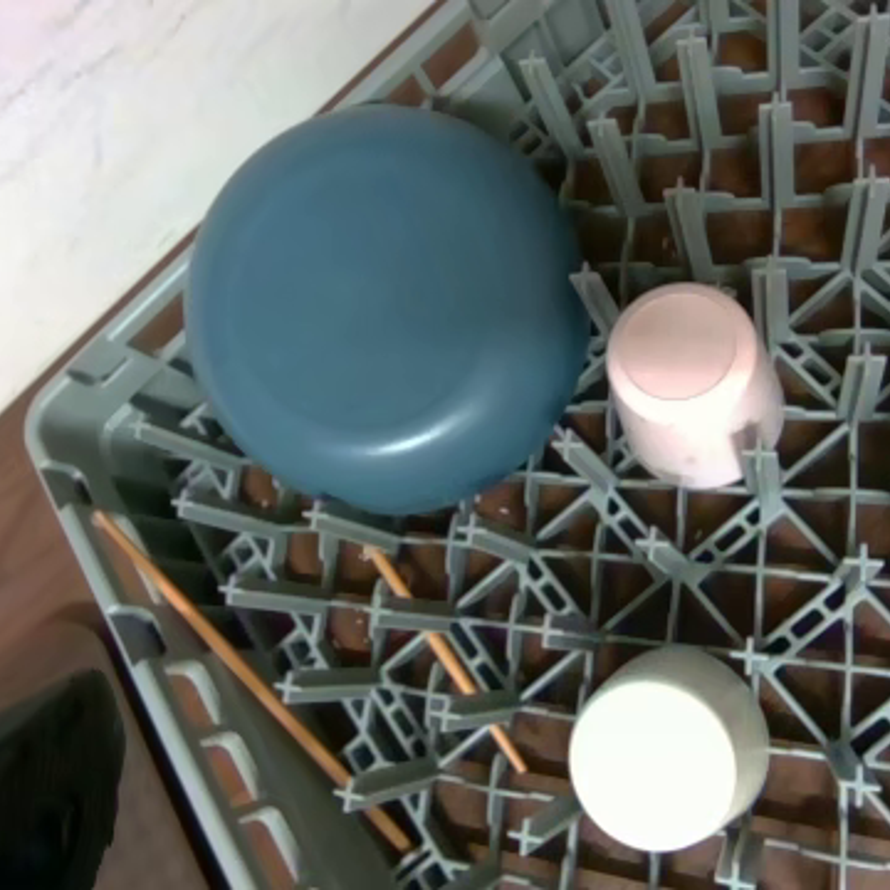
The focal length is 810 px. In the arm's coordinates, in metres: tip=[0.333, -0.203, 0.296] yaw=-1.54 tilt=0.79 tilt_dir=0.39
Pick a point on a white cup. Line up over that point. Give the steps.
White cup: pixel (671, 728)
Going straight down, the gripper lands at: (698, 705)
Offset right in the image ≈ -0.009 m
Offset up in the image ≈ -0.007 m
Image right, in the arm's axes = (cos(yaw), sin(yaw)) = (cos(-1.54), sin(-1.54)) = (0.031, -1.000)
Image up, in the arm's axes = (-sin(yaw), cos(yaw)) = (1.000, 0.031)
Move = offset right · image right + offset up · image up = -0.009 · (0.031, -1.000) + (-0.007) · (1.000, 0.031) = (-0.007, 0.009) m
Goal = tip + move = (0.333, -0.203) + (-0.007, 0.009) = (0.326, -0.194) m
Length of the move = √((-0.007)² + 0.009²) = 0.011 m
Already lined up (within 0.02 m)? 0.011 < 0.02, so yes
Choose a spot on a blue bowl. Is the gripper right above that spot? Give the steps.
Blue bowl: pixel (386, 317)
Going straight down, the gripper lands at: (698, 705)
Offset right in the image ≈ -0.123 m
Offset up in the image ≈ 0.160 m
Image right, in the arm's axes = (cos(yaw), sin(yaw)) = (cos(-1.54), sin(-1.54)) = (0.031, -1.000)
Image up, in the arm's axes = (-sin(yaw), cos(yaw)) = (1.000, 0.031)
Move = offset right · image right + offset up · image up = -0.123 · (0.031, -1.000) + 0.160 · (1.000, 0.031) = (0.156, 0.128) m
Goal = tip + move = (0.333, -0.203) + (0.156, 0.128) = (0.489, -0.075) m
Length of the move = √(0.156² + 0.128²) = 0.202 m
Lined up (within 0.02 m)? 0.202 ≥ 0.02, so no
